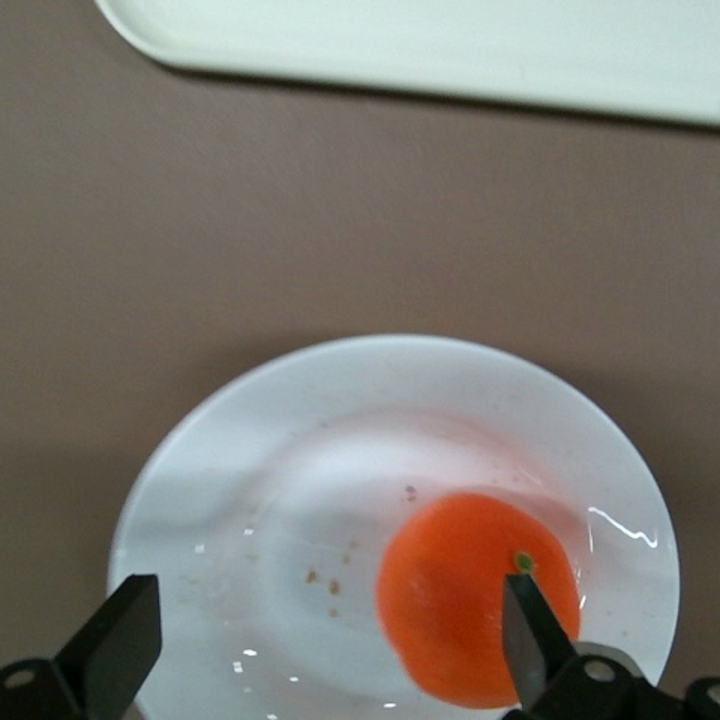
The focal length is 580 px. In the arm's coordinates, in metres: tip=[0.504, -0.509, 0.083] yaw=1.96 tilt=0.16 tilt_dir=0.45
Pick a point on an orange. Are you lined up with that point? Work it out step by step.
Orange: at (446, 566)
Going straight down, the gripper lands at: (343, 461)
Gap right in the image ≈ 0.039 m
Gap up in the image ≈ -0.028 m
Image right, in the arm's axes = (cos(yaw), sin(yaw)) = (cos(1.96), sin(1.96)) = (-0.379, 0.925)
Image up, in the arm's axes = (-sin(yaw), cos(yaw)) = (-0.925, -0.379)
Move = gap right × image right + gap up × image up = 0.039 × (-0.379, 0.925) + (-0.028) × (-0.925, -0.379) = (0.011, 0.047) m
Target = tip + move = (0.504, -0.509) + (0.011, 0.047) = (0.515, -0.462) m
Distance to move = √(0.011² + 0.047²) = 0.048 m
Lined up (within 0.02 m)? 0.048 ≥ 0.02, so no
